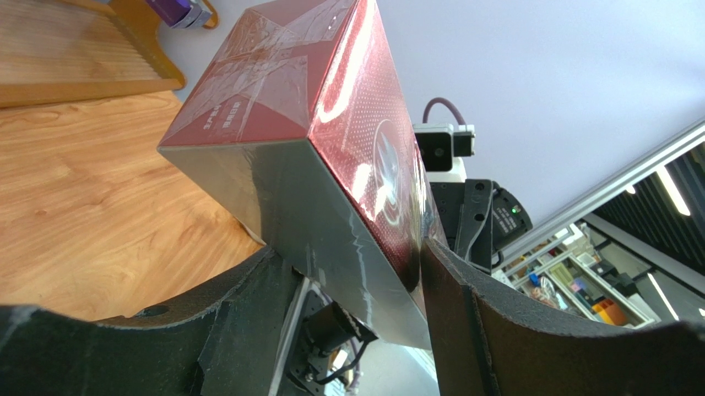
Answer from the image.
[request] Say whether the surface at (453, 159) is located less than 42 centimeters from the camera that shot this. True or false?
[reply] True.
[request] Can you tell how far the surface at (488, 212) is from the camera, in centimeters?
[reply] Roughly 29 centimeters.
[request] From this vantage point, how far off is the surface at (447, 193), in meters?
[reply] Roughly 0.31 meters.
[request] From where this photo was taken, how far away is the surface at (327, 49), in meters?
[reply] Roughly 0.08 meters.
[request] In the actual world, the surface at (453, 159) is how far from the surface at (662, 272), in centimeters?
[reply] Roughly 501 centimeters.
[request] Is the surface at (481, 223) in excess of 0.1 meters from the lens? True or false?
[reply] True.
